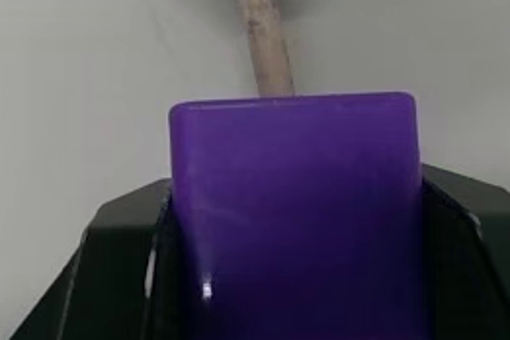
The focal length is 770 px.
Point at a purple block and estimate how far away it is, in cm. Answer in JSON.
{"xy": [294, 190], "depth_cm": 8.4}
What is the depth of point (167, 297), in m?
0.08
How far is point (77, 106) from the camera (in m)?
0.12
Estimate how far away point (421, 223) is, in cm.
8.4
